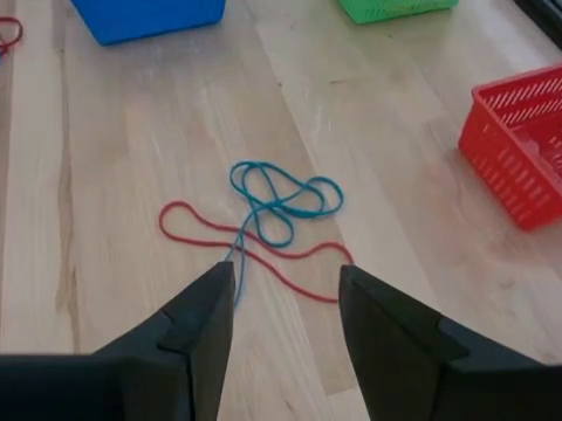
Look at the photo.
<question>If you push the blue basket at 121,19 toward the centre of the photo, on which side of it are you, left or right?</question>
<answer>left</answer>
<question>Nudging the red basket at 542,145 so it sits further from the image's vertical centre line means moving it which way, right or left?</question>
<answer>right</answer>
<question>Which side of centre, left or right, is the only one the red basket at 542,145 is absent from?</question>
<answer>left</answer>
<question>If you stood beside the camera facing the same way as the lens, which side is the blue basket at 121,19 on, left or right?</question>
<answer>left</answer>
